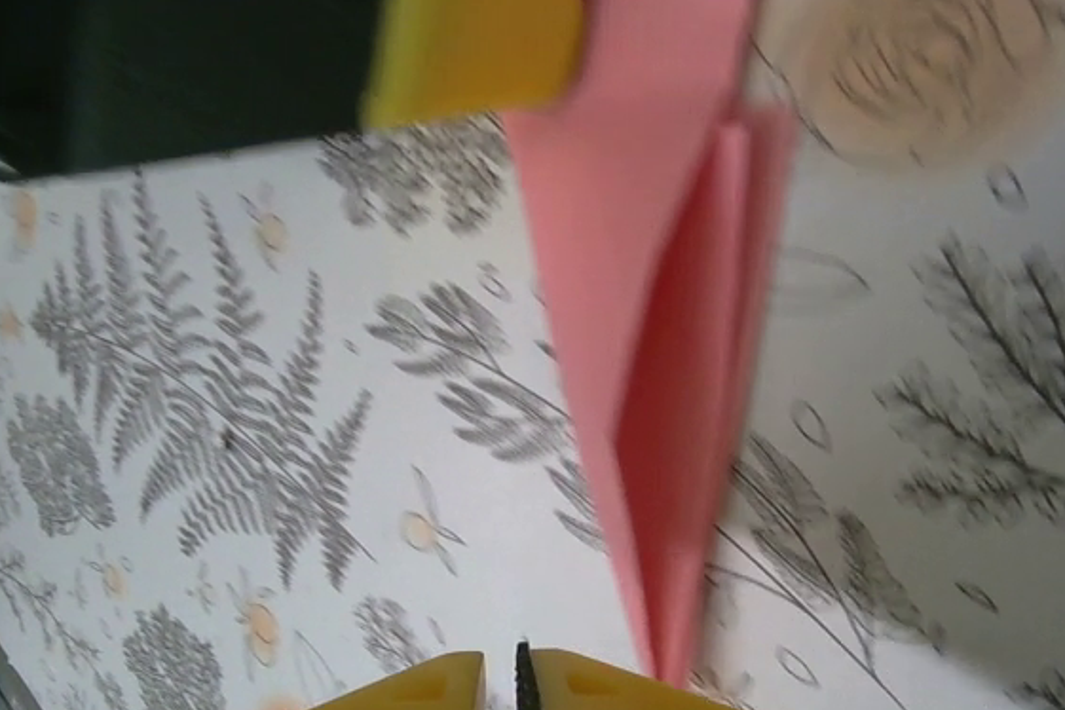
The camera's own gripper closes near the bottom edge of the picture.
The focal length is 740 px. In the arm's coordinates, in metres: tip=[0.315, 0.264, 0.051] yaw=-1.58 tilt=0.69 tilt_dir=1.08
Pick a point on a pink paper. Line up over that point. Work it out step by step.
Pink paper: at (650, 190)
Where the gripper would land: (630, 590)
Error right in the picture ≈ 0.002 m
Error up in the picture ≈ 0.063 m
Picture right, in the arm's axes = (cos(yaw), sin(yaw)) = (cos(-1.58), sin(-1.58)) = (-0.009, -1.000)
Picture up, in the arm's axes = (-sin(yaw), cos(yaw)) = (1.000, -0.009)
Move = error right × picture right + error up × picture up = 0.002 × (-0.009, -1.000) + 0.063 × (1.000, -0.009) = (0.063, -0.003) m
Goal = tip + move = (0.315, 0.264) + (0.063, -0.003) = (0.378, 0.261) m
Length of the move = √(0.063² + (-0.003)²) = 0.063 m
Lined up to begin with (within 0.02 m)? 0.063 ≥ 0.02, so no
